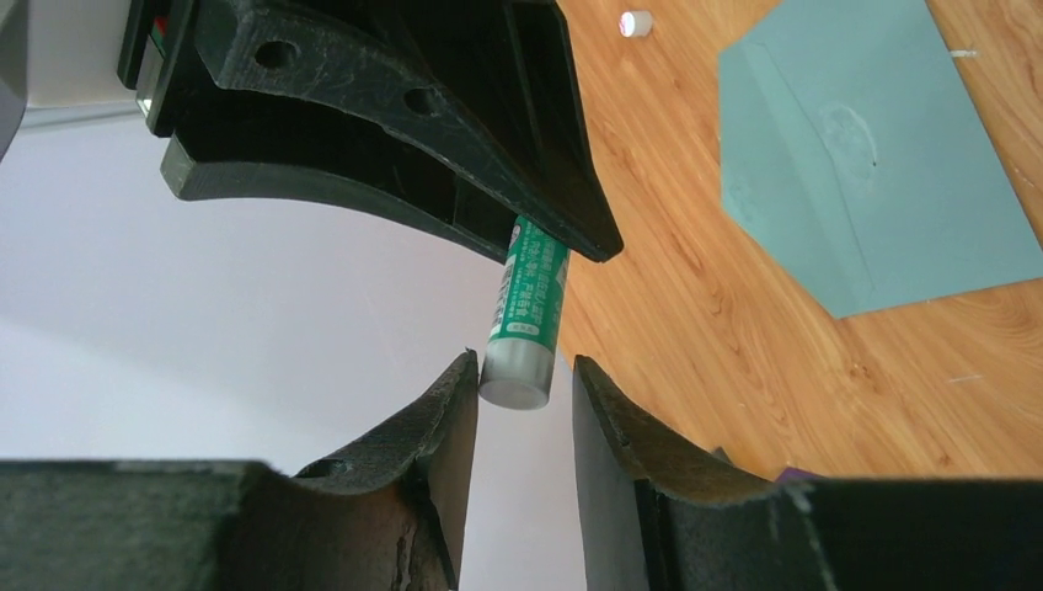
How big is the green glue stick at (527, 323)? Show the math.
Real size ~ 5.3 cm
Opposite edges: (510, 408), (545, 234)
Size in pixels = sqrt((545 - 510)**2 + (408 - 234)**2) = 177 px
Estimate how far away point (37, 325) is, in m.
0.643
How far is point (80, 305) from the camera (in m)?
0.666
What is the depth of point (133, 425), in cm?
63.1
